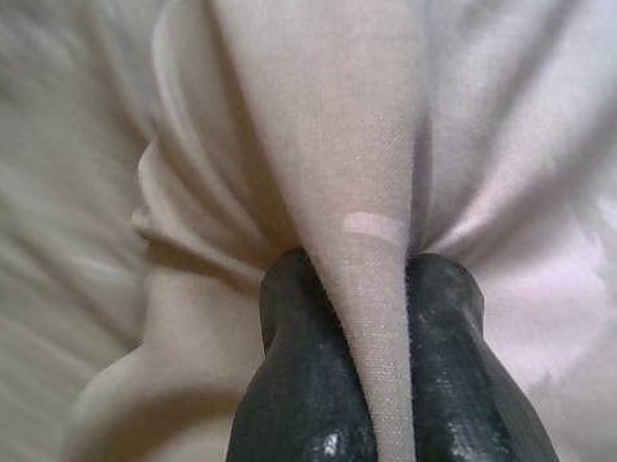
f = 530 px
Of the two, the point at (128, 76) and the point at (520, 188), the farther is the point at (128, 76).
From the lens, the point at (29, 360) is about 203 mm away.
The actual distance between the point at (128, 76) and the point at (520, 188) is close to 200 mm.
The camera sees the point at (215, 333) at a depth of 127 mm.
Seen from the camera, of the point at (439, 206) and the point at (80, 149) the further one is the point at (80, 149).
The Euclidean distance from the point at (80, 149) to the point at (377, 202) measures 198 mm.
